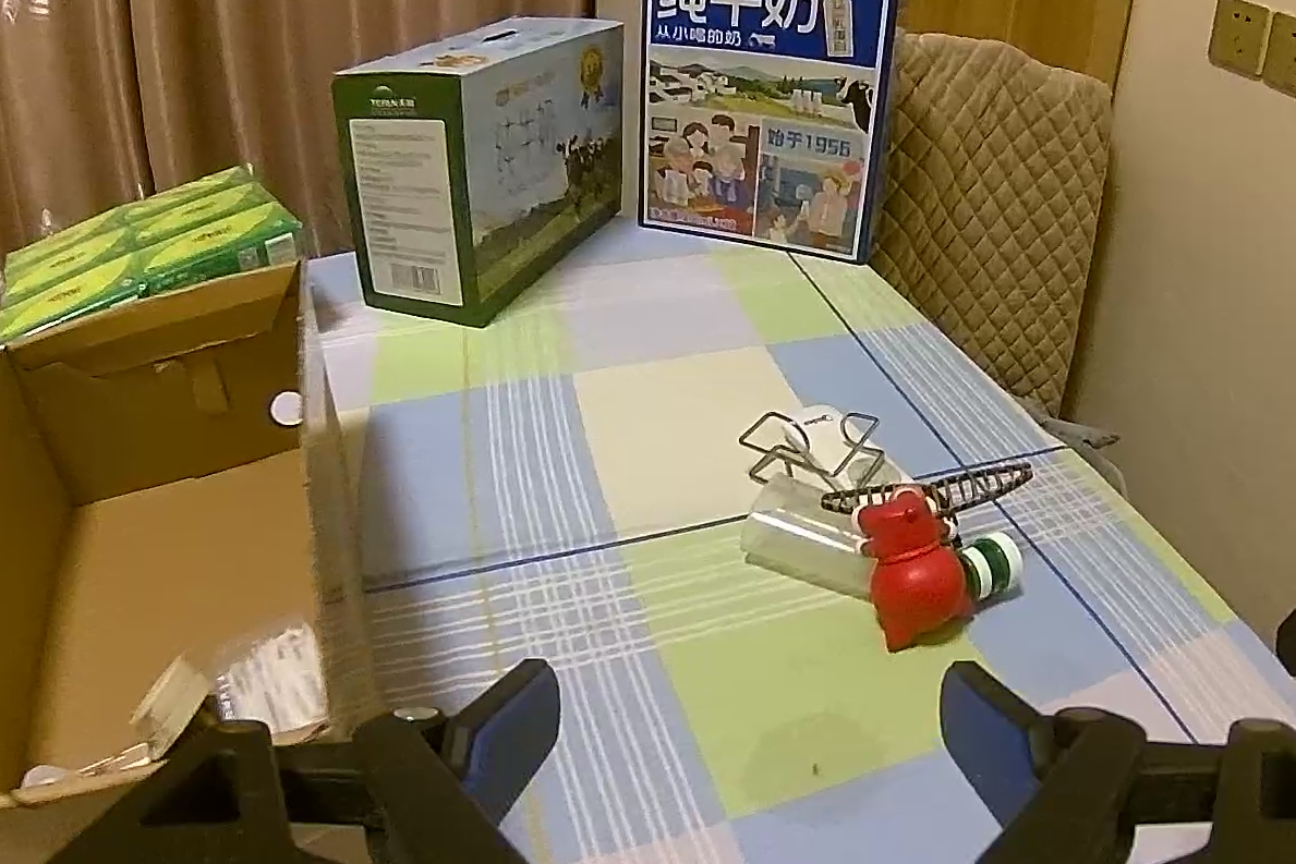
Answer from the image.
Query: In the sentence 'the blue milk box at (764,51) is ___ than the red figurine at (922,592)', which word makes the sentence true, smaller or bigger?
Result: bigger
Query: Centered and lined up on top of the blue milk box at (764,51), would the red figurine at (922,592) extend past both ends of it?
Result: no
